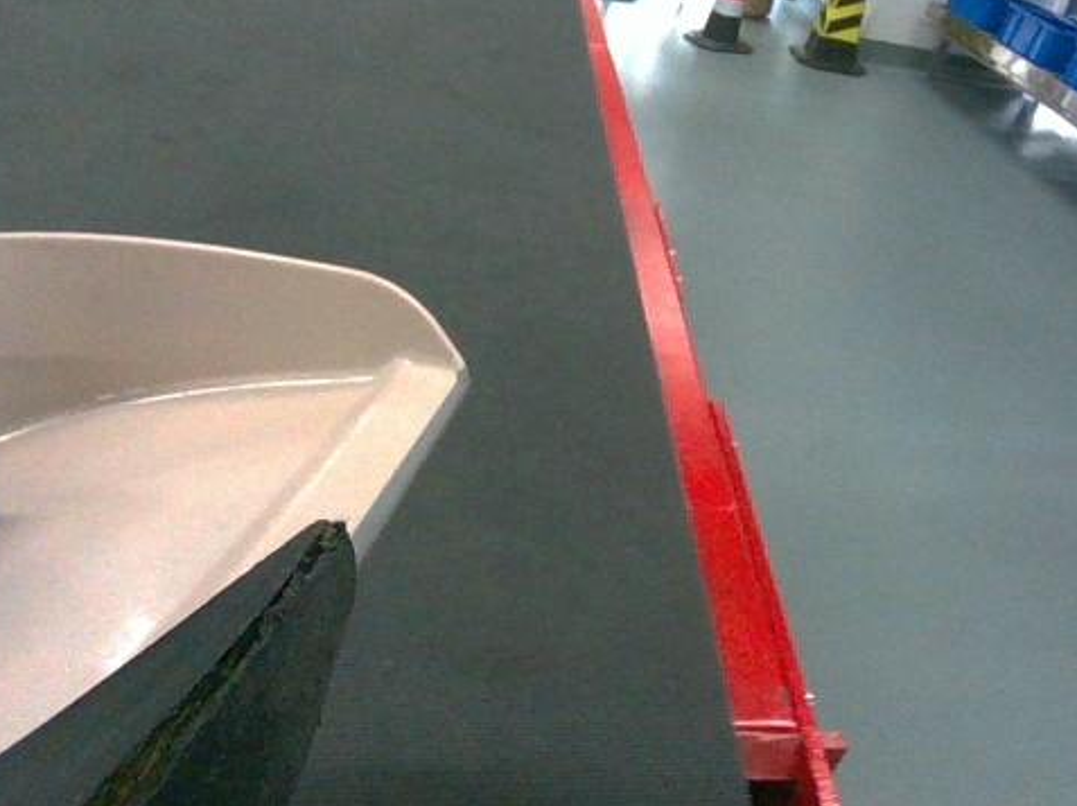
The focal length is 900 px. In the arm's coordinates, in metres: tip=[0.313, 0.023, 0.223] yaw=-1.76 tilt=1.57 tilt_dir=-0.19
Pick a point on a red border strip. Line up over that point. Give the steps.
Red border strip: pixel (683, 421)
Spot straight below the gripper: below the picture
Offset right in the picture ≈ 0.054 m
Offset up in the picture ≈ 0.361 m
Picture right, in the arm's axes = (cos(yaw), sin(yaw)) = (cos(-1.76), sin(-1.76)) = (-0.188, -0.982)
Picture up, in the arm's axes = (-sin(yaw), cos(yaw)) = (0.982, -0.188)
Move = offset right × picture right + offset up × picture up = 0.054 × (-0.188, -0.982) + 0.361 × (0.982, -0.188) = (0.344, -0.121) m
New position = tip + move = (0.313, 0.023) + (0.344, -0.121) = (0.657, -0.098) m
Distance to move = √(0.344² + (-0.121)²) = 0.365 m
Lined up already (within 0.02 m)? 0.365 ≥ 0.02, so no
